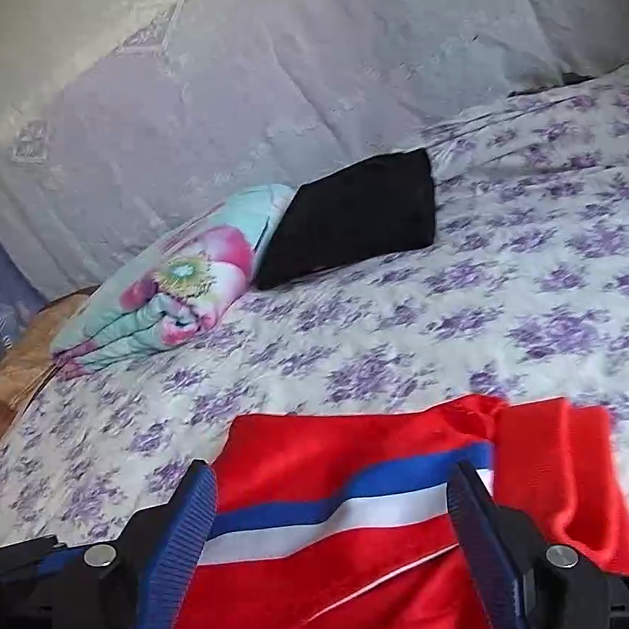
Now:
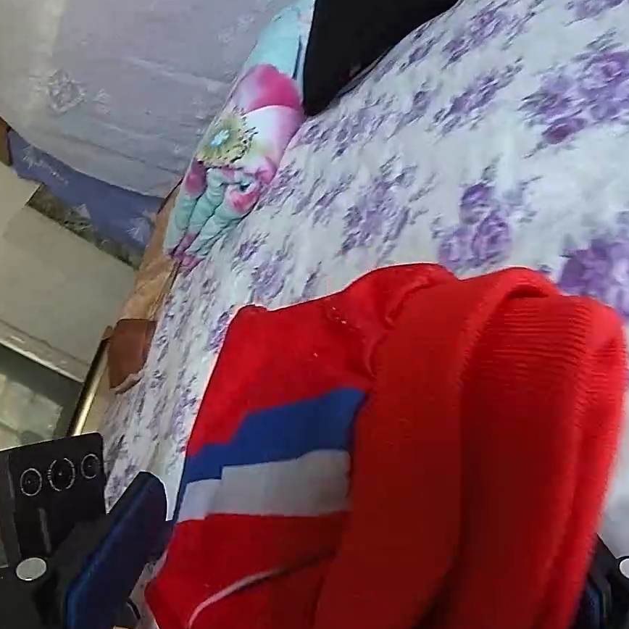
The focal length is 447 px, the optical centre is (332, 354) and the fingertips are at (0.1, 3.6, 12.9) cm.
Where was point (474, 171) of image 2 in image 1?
[475, 365]
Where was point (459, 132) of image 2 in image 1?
[456, 341]
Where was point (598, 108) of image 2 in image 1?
[561, 345]
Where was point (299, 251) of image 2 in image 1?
[267, 393]
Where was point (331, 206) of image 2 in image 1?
[308, 366]
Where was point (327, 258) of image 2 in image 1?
[312, 402]
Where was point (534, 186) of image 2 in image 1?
[524, 378]
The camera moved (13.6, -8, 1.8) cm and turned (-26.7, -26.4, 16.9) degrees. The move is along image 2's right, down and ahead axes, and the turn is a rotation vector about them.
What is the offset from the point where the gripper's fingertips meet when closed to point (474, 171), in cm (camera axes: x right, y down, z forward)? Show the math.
In image 1: (475, 365)
Lens distortion: noticeable, but triangulation still works here
Without the rotation = (475, 365) rotated by (26.7, 26.4, -16.9) degrees = (774, -8)
Parallax in x = 774 − 474 = 300 px
Pixels from centre = 774 − 332 = 442 px
Depth = (focal length × move right − pixels from centre × move ahead) / parallax = (447 × 13.6 − 442 × 1.8) / 300 = (6079.2 − 795.6) / 300 = 5283.6 / 300 = 17.6 cm
Right of the camera ≈ 6.2 cm
Down from the camera ≈ -8.0 cm
Offset = (right, down, depth) − fingertips = (6.2, -8.0, 17.6) − (0.1, 3.6, 12.9) = (6.1, -11.6, 4.7) cm
Between the fingers? no
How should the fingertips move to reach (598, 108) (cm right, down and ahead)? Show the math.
In image 1: (561, 345)
Lens distortion: noticeable, but triangulation still works here
Without the rotation = (561, 345) rotated by (26.7, 26.4, -16.9) degrees = (988, -141)
Parallax in x = 988 − 598 = 390 px
Pixels from centre = 988 − 332 = 656 px
Depth = (focal length × move right − pixels from centre × move ahead) / parallax = (447 × 13.6 − 656 × 1.8) / 390 = (6079.2 − 1180.8) / 390 = 4898.4 / 390 = 12.6 cm
Right of the camera ≈ 9.9 cm
Down from the camera ≈ -9.2 cm
Offset = (right, down, depth) − fingertips = (9.9, -9.2, 12.6) − (0.1, 3.6, 12.9) = (9.8, -12.8, -0.3) cm
Between the fingers? no
